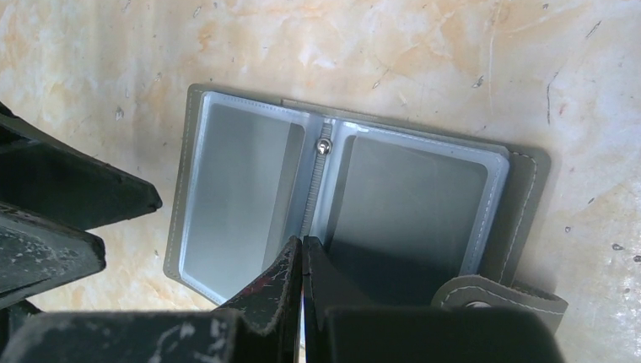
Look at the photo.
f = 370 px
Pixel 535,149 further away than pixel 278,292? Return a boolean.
true
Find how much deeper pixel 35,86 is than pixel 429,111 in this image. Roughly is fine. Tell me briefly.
0.15 meters more distance.
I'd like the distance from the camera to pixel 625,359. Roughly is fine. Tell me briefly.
0.10 meters or so.
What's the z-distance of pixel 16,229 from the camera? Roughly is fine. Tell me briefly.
0.11 meters.
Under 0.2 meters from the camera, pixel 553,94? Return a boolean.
true
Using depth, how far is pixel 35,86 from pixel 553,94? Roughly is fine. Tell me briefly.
Just about 0.34 meters.
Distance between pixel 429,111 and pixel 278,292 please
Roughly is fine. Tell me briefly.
Best guess: 0.08 meters.
